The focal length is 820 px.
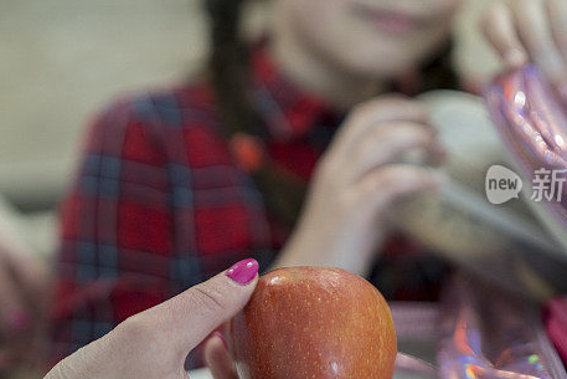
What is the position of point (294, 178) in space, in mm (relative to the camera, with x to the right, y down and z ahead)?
(8, -8, 614)

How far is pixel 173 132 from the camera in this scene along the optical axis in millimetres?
678

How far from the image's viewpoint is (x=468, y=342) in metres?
0.38

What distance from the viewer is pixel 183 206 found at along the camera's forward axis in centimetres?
65

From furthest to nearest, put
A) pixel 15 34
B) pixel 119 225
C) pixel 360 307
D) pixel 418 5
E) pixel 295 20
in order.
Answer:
pixel 15 34, pixel 119 225, pixel 295 20, pixel 418 5, pixel 360 307

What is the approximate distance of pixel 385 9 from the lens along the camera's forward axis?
1.42 feet

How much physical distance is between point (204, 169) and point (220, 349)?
1.15 feet

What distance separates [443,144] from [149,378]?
0.24 m

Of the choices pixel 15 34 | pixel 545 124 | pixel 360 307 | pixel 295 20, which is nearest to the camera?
pixel 360 307

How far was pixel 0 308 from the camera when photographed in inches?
25.2

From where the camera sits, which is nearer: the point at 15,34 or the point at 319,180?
the point at 319,180

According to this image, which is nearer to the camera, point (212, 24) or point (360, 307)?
point (360, 307)

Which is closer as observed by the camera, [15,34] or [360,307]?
[360,307]

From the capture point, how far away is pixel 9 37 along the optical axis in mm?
1420

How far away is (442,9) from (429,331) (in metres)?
0.17

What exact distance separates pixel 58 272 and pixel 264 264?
7.5 inches

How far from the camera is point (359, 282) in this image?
0.30 meters

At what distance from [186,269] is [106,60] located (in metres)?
1.02

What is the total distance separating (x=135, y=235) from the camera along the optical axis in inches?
25.3

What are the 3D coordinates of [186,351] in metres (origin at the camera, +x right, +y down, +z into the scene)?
(-0.03, 0.05, 0.28)

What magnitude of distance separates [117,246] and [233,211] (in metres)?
0.10

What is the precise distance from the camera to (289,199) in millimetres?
594

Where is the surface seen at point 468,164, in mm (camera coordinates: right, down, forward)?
(96, -13, 429)
